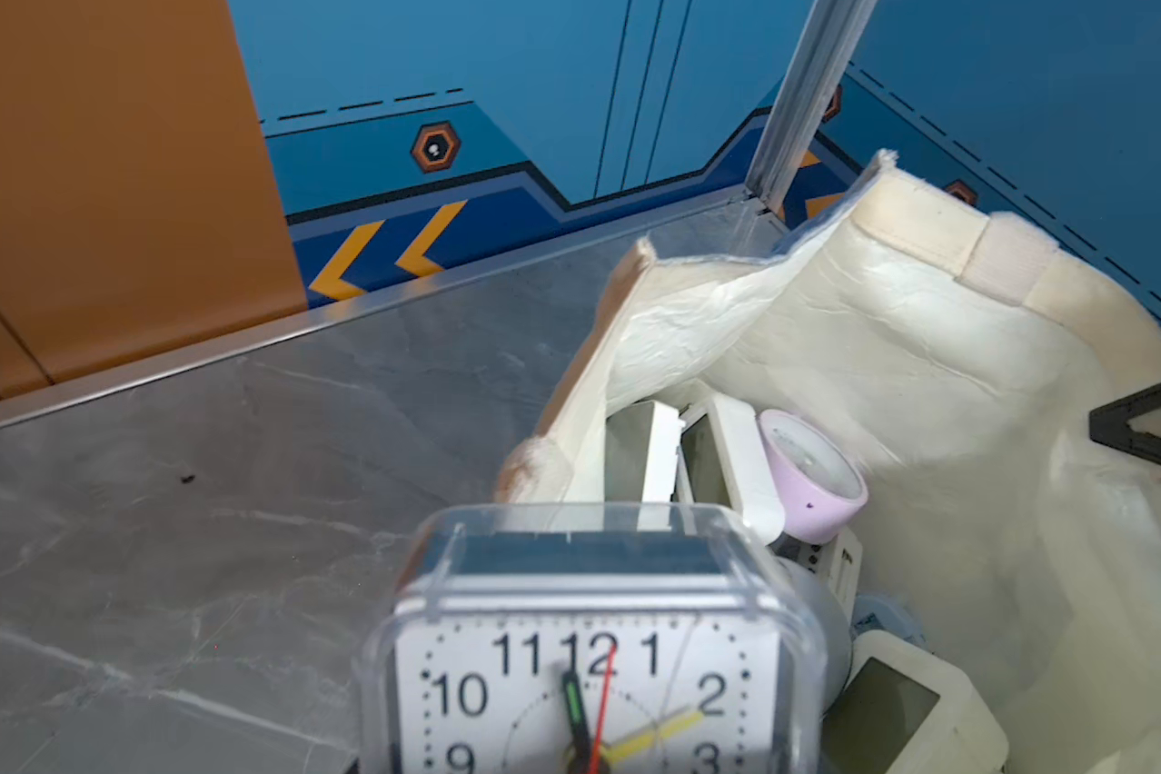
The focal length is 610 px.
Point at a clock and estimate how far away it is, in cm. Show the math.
Position in the image: (590, 665)
Edge pixels: (364, 749), (816, 742)
Span in pixels = sqrt((816 - 364)^2 + (749 - 742)^2) = 452 px
Actual span: about 5.3 cm
Depth = focal length * actual span / span in pixels = 610 * 5.3 / 452 = 7.2 cm
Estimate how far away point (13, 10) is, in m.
0.333
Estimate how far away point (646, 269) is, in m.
0.219
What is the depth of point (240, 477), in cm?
45.7
